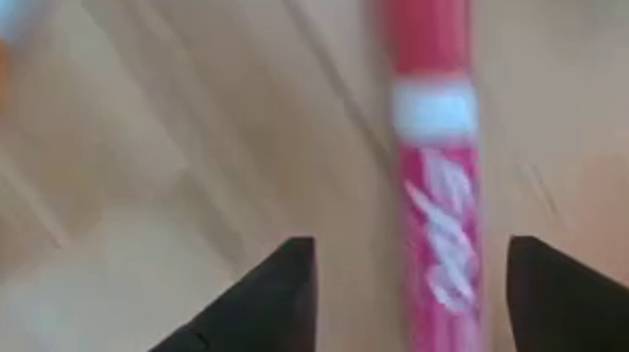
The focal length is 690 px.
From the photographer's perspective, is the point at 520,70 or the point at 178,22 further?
the point at 520,70

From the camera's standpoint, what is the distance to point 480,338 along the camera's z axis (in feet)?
0.492

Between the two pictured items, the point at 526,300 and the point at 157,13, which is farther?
the point at 157,13

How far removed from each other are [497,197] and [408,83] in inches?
1.66

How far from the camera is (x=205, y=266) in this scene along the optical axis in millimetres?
146

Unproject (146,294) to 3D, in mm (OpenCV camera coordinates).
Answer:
(-34, 24, 144)

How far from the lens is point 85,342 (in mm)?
143

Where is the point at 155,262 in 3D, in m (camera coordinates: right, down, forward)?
(-0.032, 0.018, 0.143)

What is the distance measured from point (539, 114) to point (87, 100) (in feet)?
0.328

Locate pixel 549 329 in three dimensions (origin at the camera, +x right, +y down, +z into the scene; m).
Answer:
(0.030, 0.020, 0.088)

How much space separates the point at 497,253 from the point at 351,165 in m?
0.044

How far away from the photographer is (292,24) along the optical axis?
0.459 ft

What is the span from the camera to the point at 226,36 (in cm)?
13.7

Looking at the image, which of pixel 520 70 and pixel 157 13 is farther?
pixel 520 70

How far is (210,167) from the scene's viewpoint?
142mm

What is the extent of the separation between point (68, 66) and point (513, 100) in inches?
3.79

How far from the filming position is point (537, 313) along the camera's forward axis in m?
0.092

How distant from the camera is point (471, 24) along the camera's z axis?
0.150 metres

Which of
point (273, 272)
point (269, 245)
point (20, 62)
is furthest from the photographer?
point (269, 245)

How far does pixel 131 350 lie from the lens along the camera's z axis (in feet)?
0.480

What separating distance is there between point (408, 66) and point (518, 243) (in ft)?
0.154

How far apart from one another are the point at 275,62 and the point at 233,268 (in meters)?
0.045

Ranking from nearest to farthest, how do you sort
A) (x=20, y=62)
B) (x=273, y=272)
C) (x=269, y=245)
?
(x=273, y=272), (x=20, y=62), (x=269, y=245)
